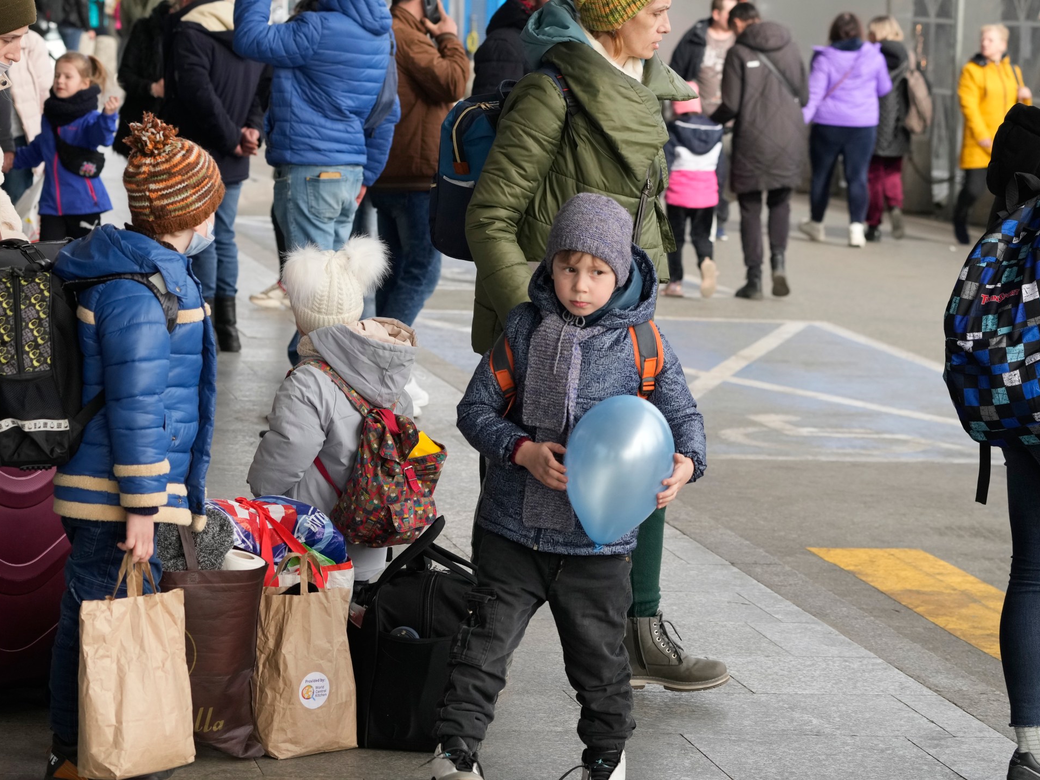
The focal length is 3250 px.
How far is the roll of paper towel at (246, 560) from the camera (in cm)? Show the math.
Endpoints: (222, 561), (265, 561)
True span ~ 10.8 cm
Span in the image = 265 - 222 = 43 px
Distance from the camera = focal length * true span / span in the image = 3250 * 10.8 / 43 = 816.3 cm
